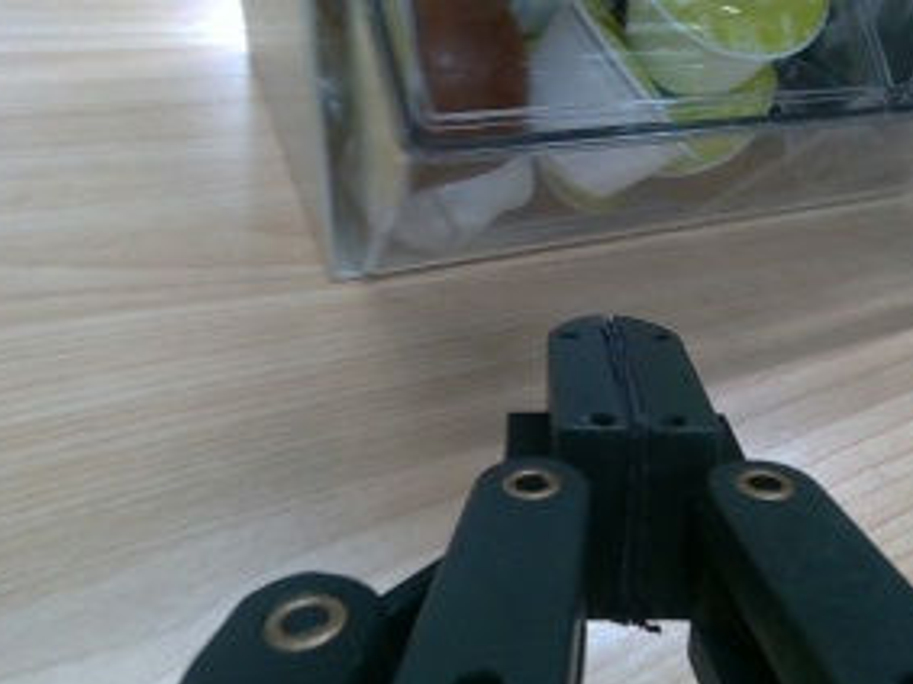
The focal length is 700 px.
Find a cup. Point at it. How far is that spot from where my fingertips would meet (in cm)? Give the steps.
Where the fingertips would meet: pixel (624, 427), depth ≈ 11.2 cm
Cup: pixel (704, 40), depth ≈ 16.3 cm
Ahead = object depth − fingertip depth = 16.3 − 11.2 = 5.1 cm
Right of the fingertips ≈ 2.4 cm
Down from the fingertips ≈ -8.8 cm
Distance = √(ahead² + right² + down²) = √(5.1² + 2.4² + (-8.8)²) = 10.5 cm
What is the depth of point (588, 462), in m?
0.088
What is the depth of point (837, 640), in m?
0.055
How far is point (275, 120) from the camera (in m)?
0.235
